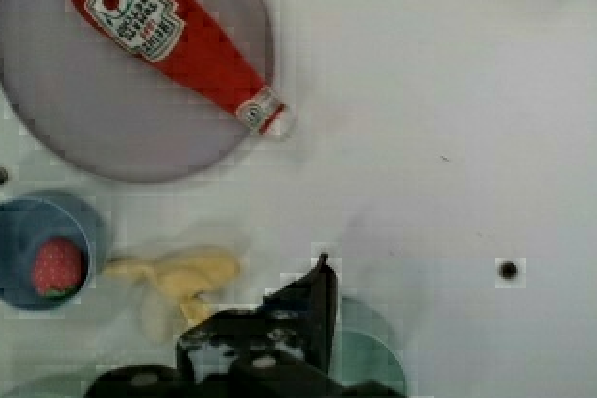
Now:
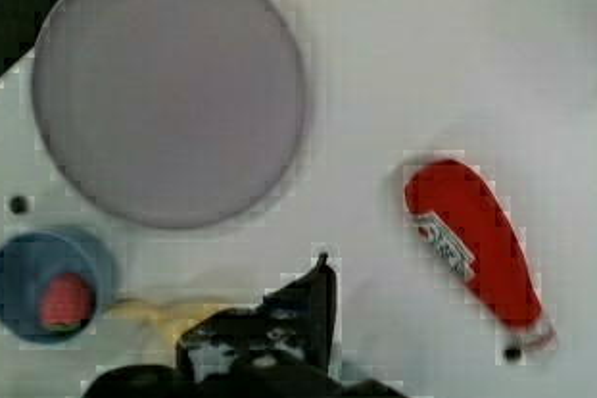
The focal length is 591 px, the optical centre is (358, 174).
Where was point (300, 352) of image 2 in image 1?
on the gripper
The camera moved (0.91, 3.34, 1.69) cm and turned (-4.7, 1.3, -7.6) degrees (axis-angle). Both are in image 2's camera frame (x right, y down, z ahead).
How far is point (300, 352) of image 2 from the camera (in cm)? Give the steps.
Same point in image 1: it moves with the camera, so can't triangulate
Depth by eye ≈ 10.8 cm
